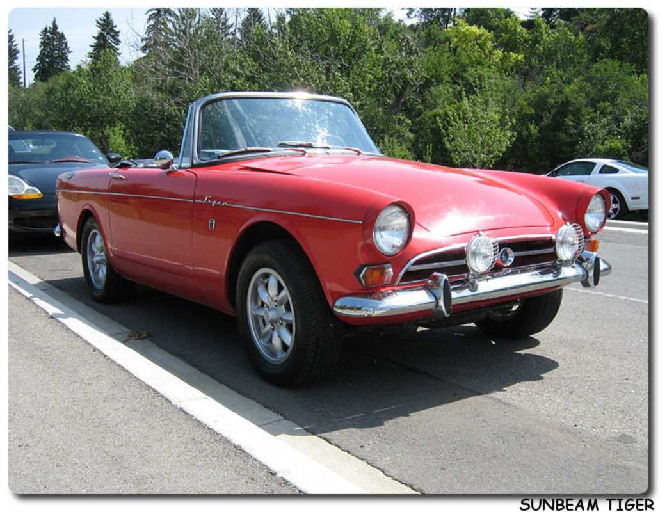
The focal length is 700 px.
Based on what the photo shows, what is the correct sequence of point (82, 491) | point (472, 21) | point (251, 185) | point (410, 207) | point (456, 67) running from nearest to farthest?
point (82, 491)
point (410, 207)
point (251, 185)
point (456, 67)
point (472, 21)

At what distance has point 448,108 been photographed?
27031 millimetres

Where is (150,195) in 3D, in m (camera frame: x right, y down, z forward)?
(-1.26, -0.42, 4.80)

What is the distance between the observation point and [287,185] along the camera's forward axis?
3680 millimetres

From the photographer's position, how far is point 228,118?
479cm

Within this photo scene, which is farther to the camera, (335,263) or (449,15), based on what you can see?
(449,15)

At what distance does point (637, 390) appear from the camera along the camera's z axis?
378 centimetres

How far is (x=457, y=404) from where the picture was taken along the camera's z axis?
351 cm

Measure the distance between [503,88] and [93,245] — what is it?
3143 cm

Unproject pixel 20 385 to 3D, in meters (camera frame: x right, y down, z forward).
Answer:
(-1.71, 0.71, 3.80)

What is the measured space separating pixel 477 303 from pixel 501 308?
15.8 inches

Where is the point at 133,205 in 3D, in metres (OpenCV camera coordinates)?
(-1.45, -0.37, 5.06)

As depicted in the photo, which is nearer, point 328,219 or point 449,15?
point 328,219

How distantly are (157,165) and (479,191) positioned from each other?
239 cm

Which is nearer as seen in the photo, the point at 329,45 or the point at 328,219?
the point at 328,219

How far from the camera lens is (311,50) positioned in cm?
3102

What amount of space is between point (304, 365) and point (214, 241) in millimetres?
1037

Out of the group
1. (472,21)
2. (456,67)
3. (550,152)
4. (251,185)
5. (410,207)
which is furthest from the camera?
(472,21)

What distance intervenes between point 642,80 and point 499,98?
5.60 meters

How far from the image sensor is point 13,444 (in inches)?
120

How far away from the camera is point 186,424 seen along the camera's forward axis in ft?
10.5

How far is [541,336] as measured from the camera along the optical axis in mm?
4754

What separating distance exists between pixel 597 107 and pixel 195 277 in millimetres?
26370
